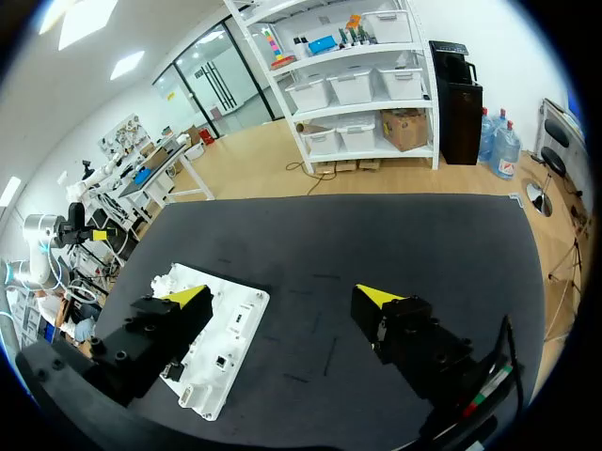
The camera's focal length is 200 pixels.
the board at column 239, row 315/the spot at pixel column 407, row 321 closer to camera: spot at pixel column 407, row 321
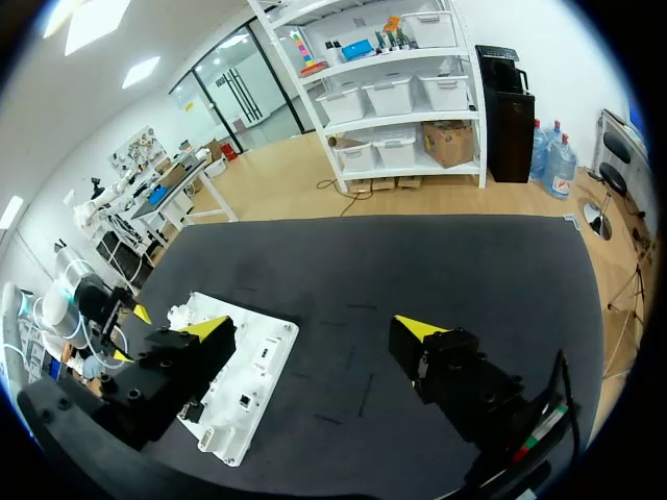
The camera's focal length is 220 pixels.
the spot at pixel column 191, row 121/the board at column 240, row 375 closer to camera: board at column 240, row 375
